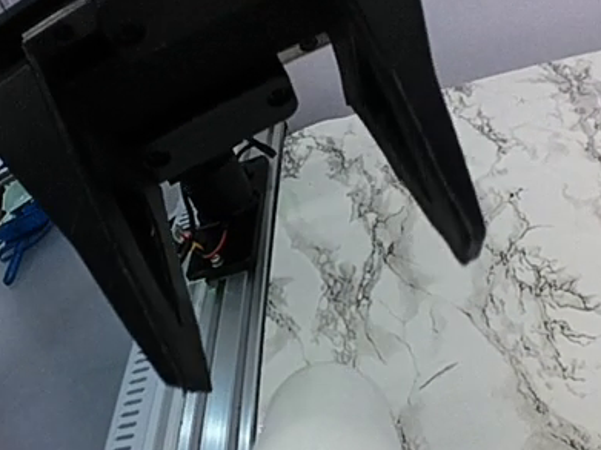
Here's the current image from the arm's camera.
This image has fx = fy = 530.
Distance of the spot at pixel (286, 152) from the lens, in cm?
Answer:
63
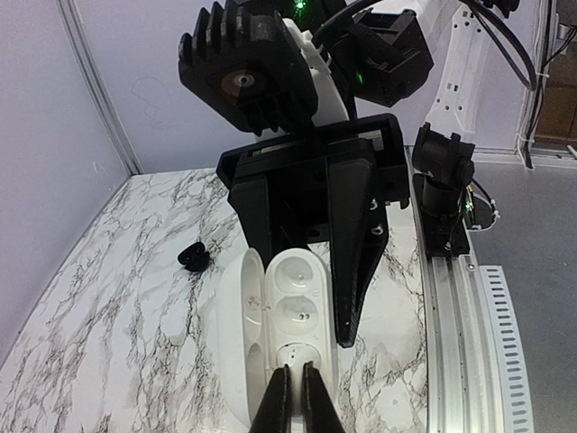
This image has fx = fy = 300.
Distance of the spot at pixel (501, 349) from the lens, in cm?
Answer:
29
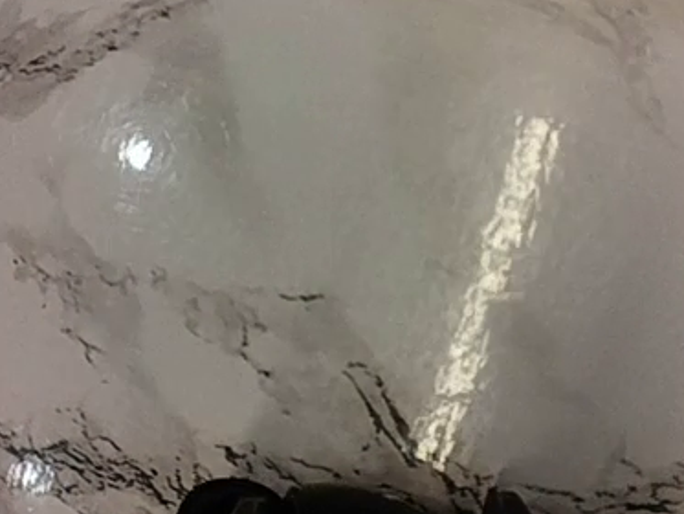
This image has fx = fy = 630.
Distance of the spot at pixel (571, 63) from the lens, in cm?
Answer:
11
